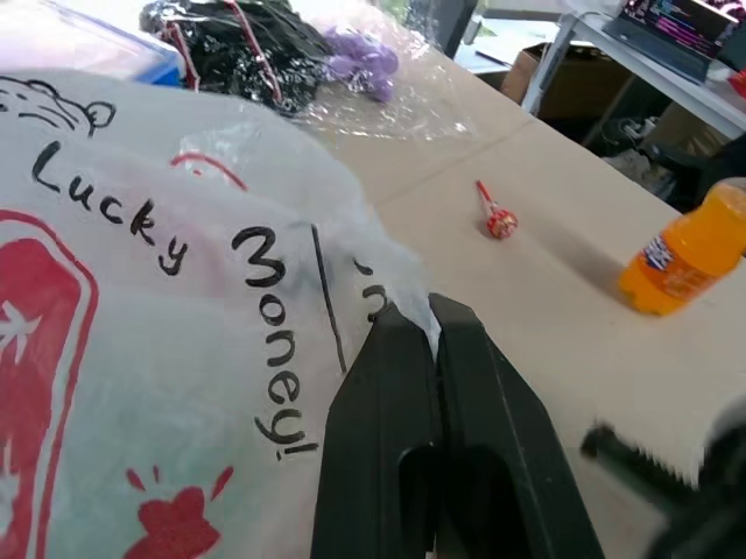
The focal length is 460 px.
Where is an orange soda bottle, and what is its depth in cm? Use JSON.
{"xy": [701, 247], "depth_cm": 34.3}
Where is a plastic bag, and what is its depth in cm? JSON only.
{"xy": [222, 290], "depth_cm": 10.7}
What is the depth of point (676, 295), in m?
0.368
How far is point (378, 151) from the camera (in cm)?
43.2
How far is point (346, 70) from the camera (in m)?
0.467
